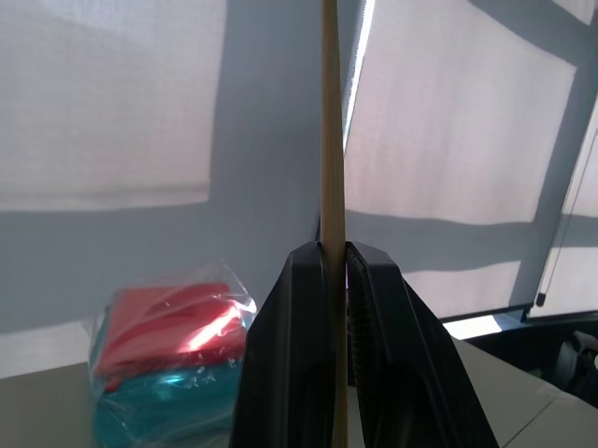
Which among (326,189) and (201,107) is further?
(201,107)

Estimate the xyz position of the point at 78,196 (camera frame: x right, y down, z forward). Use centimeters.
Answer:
(-38.2, -5.1, 63.7)

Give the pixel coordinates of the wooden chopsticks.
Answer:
(330, 141)

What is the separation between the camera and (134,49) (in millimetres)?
619

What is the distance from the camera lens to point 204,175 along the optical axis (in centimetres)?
74.8

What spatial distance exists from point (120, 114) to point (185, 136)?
0.12 metres

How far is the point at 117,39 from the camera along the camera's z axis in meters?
0.60

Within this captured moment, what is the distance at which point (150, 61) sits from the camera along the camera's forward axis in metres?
0.64

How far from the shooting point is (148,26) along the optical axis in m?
0.62

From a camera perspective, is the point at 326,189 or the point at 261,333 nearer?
the point at 261,333

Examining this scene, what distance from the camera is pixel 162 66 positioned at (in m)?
0.65

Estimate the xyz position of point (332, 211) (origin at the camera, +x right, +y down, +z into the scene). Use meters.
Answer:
(0.009, -0.004, 0.099)

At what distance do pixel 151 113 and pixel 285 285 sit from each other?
68.1 centimetres

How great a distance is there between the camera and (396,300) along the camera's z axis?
2.74 inches

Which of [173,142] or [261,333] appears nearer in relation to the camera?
[261,333]

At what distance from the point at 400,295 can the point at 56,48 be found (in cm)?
69.5

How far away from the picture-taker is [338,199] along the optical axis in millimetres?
101

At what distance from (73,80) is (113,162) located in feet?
0.47
